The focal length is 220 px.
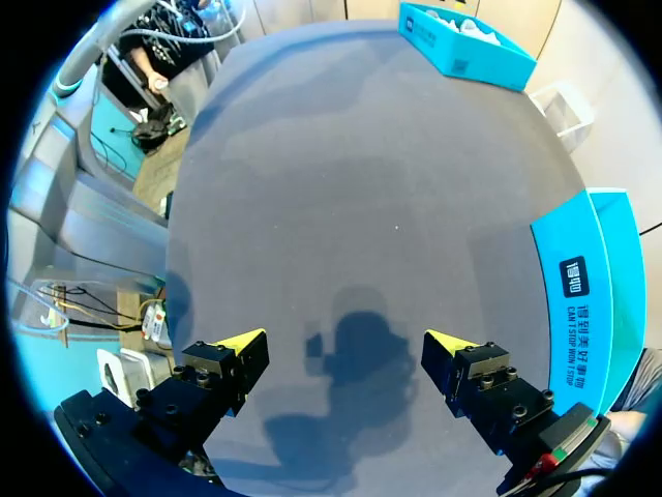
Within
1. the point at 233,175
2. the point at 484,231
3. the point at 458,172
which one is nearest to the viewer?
the point at 484,231

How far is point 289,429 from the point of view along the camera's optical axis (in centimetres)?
23.1

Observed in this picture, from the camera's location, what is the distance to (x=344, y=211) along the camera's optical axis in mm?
295

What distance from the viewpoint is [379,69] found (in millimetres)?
373

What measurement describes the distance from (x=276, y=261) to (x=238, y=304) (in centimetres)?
8.5

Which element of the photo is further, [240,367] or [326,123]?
[326,123]

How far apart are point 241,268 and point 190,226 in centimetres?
14.4

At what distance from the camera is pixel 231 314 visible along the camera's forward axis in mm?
273

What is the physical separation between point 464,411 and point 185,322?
38.0cm

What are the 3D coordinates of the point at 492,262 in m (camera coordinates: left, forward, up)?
(-0.213, 0.264, -0.011)

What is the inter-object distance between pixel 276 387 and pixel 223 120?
53.3 centimetres

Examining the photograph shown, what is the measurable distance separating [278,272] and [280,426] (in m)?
0.228

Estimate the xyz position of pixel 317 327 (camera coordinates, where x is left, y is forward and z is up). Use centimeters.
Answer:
(3.6, 26.3, -9.2)

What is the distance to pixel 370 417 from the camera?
230mm

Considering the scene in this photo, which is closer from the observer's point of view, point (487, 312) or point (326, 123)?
point (487, 312)

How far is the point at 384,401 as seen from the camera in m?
0.235

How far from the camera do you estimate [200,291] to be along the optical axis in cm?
28.4

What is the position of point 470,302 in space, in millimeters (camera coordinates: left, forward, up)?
(-168, 255, -65)

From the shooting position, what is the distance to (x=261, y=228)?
299 mm

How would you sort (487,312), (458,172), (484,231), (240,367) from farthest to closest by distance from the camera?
(458,172), (484,231), (487,312), (240,367)

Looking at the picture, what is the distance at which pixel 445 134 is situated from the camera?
317mm

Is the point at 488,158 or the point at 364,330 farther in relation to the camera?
the point at 488,158

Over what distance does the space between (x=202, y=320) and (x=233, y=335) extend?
0.215ft
